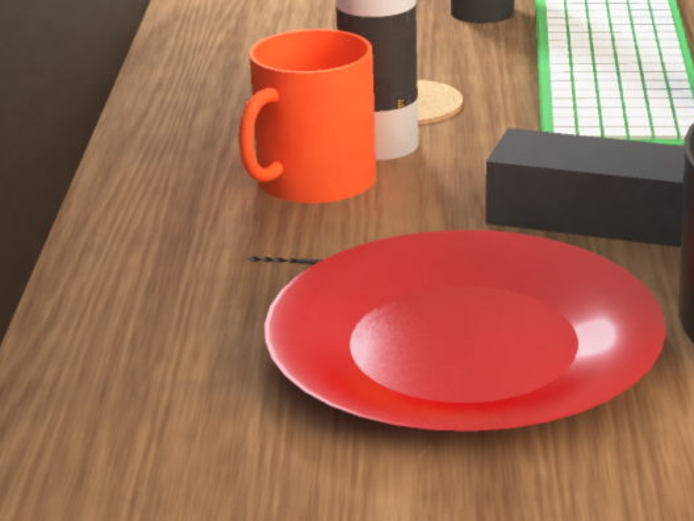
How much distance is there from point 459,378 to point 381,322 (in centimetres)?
8.2

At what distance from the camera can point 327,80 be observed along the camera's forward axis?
1166 mm

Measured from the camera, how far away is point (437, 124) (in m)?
1.328

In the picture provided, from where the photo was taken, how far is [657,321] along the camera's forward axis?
3.285ft

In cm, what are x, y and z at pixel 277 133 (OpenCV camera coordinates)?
(-4.9, -9.1, 119.1)

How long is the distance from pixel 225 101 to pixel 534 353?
1.570 ft

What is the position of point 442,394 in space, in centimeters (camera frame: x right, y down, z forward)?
(5.6, 7.8, 96.6)

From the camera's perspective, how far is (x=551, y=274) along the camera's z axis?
107.5cm

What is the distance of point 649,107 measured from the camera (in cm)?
130.1

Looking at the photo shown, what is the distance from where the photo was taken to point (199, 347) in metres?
1.032

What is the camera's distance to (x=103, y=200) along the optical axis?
122.6 centimetres

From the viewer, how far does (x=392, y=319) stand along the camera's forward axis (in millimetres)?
1046

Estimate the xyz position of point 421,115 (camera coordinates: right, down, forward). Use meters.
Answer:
(0.060, -0.117, 1.336)

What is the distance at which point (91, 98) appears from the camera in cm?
133.3
